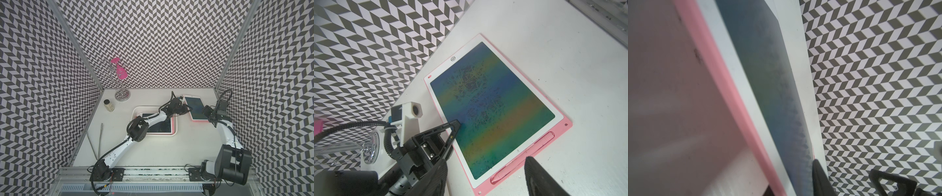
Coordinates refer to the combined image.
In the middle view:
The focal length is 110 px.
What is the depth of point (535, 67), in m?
0.213
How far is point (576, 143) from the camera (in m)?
0.167
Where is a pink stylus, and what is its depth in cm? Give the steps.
Position in the image: (535, 148)
Endpoints: (490, 182), (553, 132)
Size in the image = √((553 − 490)² + (182 − 132)²) = 80 px
Real size ≈ 14.5 cm
Depth = focal length × real size ÷ size in the image = 110 × 14.5 ÷ 80 = 19.9 cm
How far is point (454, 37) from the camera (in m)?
0.349
